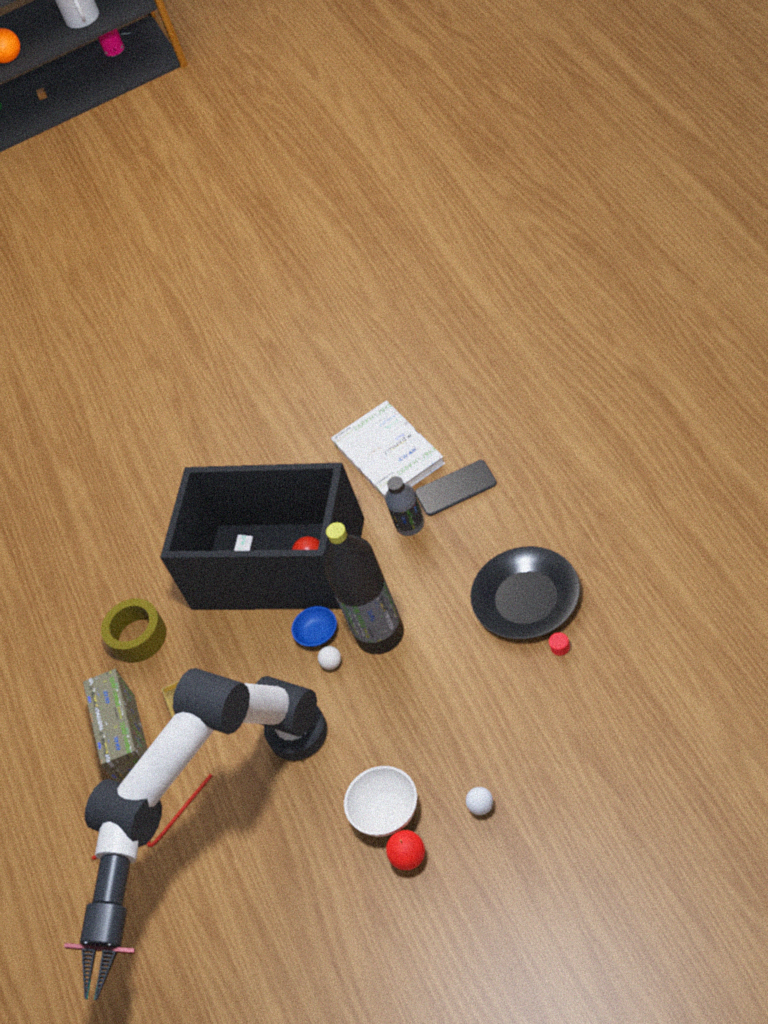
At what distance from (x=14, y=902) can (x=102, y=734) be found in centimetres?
30.6

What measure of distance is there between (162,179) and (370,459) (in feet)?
3.58

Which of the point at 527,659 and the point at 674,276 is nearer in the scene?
the point at 527,659

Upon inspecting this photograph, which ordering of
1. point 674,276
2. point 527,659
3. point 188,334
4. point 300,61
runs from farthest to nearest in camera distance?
point 300,61 > point 188,334 > point 674,276 > point 527,659

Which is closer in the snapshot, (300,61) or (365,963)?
(365,963)

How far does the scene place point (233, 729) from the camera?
221.0 cm

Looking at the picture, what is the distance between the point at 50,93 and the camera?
3794 millimetres

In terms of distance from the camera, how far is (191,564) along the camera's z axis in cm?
258.8

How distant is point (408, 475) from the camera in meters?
2.76

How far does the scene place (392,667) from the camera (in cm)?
254.5

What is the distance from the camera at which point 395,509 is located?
8.670ft

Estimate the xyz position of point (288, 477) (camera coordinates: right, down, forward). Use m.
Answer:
(-0.171, -0.062, 2.657)

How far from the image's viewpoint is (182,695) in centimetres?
219.7

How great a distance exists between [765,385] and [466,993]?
1.23 meters

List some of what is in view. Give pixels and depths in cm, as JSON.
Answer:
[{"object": "bottle", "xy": [403, 507], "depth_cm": 263.7}]

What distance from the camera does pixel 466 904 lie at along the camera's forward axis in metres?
2.26

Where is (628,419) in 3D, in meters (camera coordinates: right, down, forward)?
(0.454, -0.172, 2.750)

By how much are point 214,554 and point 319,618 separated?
0.23 meters
